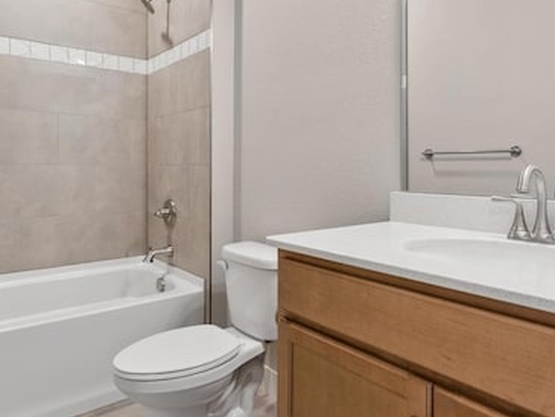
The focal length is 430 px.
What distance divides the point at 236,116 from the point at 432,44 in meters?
1.07

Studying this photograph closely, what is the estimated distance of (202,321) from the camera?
2.24m

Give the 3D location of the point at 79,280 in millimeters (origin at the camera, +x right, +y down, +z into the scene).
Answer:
(-1083, 390, 2369)

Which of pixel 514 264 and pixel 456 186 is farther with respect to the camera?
pixel 456 186

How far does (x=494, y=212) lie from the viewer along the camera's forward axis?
4.20ft

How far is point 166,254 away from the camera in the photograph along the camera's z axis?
253cm

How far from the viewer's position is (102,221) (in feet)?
8.33

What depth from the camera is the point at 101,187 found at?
2.52 m

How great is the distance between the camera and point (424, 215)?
1.44 metres

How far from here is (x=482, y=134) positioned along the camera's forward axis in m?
1.33

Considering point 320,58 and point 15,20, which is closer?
point 320,58

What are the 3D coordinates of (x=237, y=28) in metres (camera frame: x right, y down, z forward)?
(-0.20, -0.92, 2.17)

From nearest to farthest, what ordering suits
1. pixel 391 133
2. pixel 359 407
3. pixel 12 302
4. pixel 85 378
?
1. pixel 359 407
2. pixel 391 133
3. pixel 85 378
4. pixel 12 302

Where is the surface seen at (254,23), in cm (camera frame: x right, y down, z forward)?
(-11, -89, 205)

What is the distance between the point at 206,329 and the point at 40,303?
42.7 inches

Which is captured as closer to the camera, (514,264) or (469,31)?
(514,264)

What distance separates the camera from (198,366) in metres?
1.46

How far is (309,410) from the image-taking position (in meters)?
1.11

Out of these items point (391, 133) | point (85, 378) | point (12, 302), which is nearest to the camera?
point (391, 133)

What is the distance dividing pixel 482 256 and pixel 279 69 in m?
1.20

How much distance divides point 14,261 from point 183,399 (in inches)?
54.4

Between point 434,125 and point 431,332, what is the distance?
0.82 meters

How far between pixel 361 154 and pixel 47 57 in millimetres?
1797
